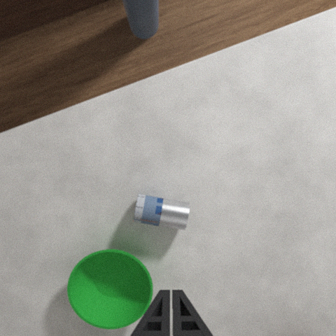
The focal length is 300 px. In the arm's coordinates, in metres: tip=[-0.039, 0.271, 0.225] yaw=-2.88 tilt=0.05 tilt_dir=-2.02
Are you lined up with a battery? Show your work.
Battery: pixel (162, 212)
Where the gripper would land: (163, 182)
Gap right in the picture: about -0.002 m
Gap up in the picture: about -0.028 m
Picture right, in the arm's axes = (cos(yaw), sin(yaw)) = (cos(-2.88), sin(-2.88)) = (-0.966, -0.259)
Picture up, in the arm's axes = (-sin(yaw), cos(yaw)) = (0.259, -0.966)
Move = gap right * picture right + gap up * picture up = -0.002 * (-0.966, -0.259) + (-0.028) * (0.259, -0.966) = (-0.005, 0.028) m
Goal = tip + move = (-0.039, 0.271) + (-0.005, 0.028) = (-0.044, 0.299) m
Distance to move = sqrt((-0.005)^2 + 0.028^2) = 0.028 m
Lined up (within 0.02 m)? 0.028 >= 0.02, so no
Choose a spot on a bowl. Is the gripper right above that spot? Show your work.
Bowl: pixel (110, 289)
Where the gripper would land: (163, 182)
Gap right in the picture: about -0.068 m
Gap up in the picture: about -0.135 m
Picture right, in the arm's axes = (cos(yaw), sin(yaw)) = (cos(-2.88), sin(-2.88)) = (-0.966, -0.259)
Picture up, in the arm's axes = (-sin(yaw), cos(yaw)) = (0.259, -0.966)
Move = gap right * picture right + gap up * picture up = -0.068 * (-0.966, -0.259) + (-0.135) * (0.259, -0.966) = (0.031, 0.148) m
Goal = tip + move = (-0.039, 0.271) + (0.031, 0.148) = (-0.008, 0.419) m
Distance to move = sqrt(0.031^2 + 0.148^2) = 0.151 m
Lined up (within 0.02 m)? 0.151 >= 0.02, so no
